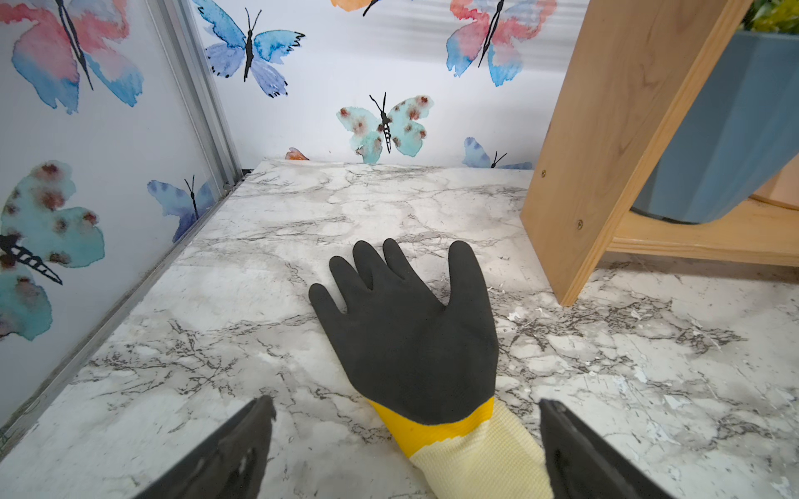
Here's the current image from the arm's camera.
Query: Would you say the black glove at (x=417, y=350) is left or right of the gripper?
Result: I'm going with right.
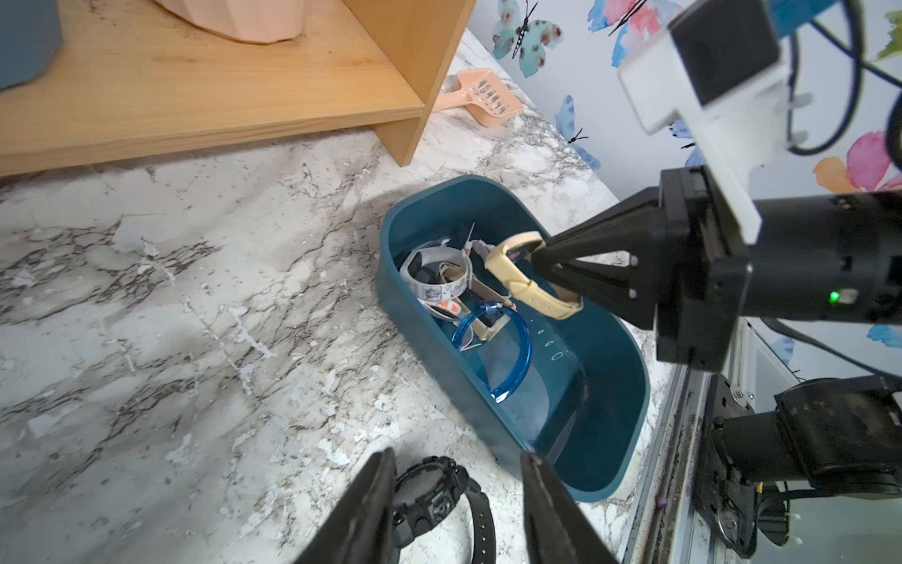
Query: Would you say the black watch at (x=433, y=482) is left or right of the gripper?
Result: I'm going with left.
